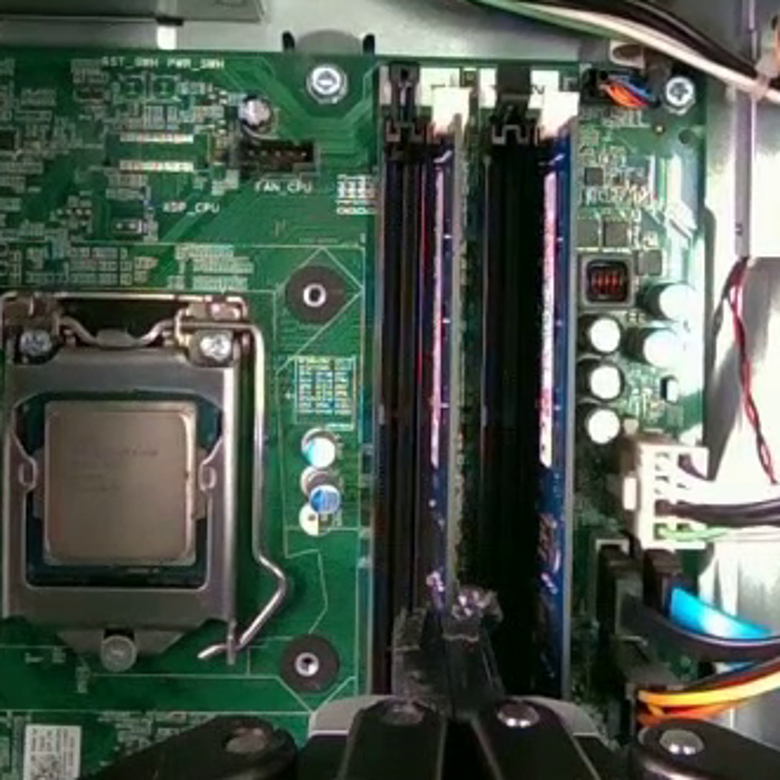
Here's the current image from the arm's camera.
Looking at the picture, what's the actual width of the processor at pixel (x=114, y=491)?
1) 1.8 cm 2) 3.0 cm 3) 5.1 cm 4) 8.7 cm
2)
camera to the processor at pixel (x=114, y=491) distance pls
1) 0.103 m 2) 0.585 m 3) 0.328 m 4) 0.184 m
4)
